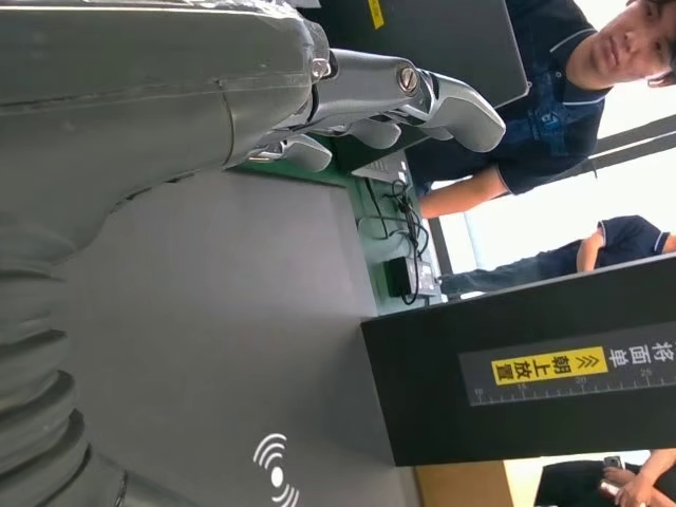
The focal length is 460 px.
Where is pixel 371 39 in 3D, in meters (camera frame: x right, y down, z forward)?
(0.039, -0.244, 0.517)

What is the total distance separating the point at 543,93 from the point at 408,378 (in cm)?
86.7

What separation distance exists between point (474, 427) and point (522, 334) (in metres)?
0.101

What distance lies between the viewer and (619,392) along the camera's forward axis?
1.155 feet

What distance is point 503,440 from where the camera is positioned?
0.401 metres

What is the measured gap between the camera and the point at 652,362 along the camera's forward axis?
1.112 ft

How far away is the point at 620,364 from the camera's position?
0.350 meters

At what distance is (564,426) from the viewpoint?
0.374 meters

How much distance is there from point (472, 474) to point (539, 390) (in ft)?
0.539

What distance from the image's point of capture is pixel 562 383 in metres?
0.373

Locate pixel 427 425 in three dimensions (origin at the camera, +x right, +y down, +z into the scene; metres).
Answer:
(0.088, 0.168, 0.437)

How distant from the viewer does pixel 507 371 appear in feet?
1.300

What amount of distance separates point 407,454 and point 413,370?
0.087 meters

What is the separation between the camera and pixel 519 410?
392mm
